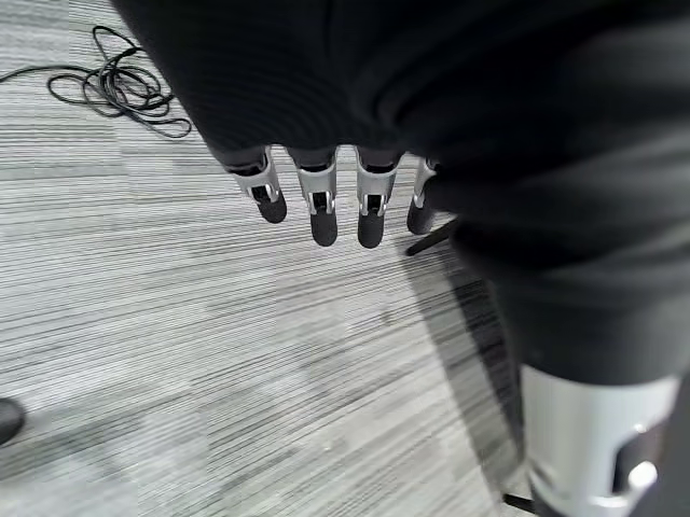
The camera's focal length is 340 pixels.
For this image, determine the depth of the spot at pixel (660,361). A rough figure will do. around 6 centimetres
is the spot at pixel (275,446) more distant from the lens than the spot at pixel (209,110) yes
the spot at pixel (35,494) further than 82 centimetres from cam no
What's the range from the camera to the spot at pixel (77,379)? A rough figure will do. around 46 centimetres
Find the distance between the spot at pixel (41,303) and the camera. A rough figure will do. around 46 centimetres
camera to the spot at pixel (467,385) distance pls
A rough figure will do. around 85 centimetres
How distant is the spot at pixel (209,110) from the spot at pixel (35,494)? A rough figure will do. around 59 centimetres
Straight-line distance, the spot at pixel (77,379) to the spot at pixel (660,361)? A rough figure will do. around 60 centimetres
